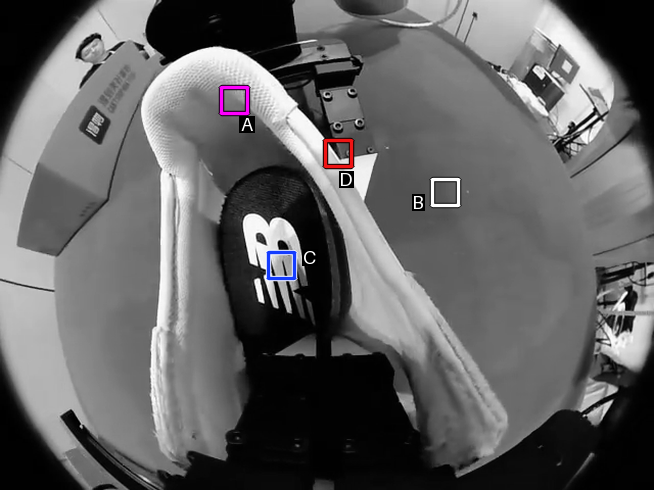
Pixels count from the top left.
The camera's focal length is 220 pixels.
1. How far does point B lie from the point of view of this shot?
Approx. 14.7 cm
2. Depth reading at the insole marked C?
Approx. 10.1 cm
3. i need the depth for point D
Approx. 10.0 cm
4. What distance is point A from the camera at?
Approx. 5.2 cm
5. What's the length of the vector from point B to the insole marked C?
Approx. 13.4 cm
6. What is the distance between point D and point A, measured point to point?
Approx. 5.9 cm
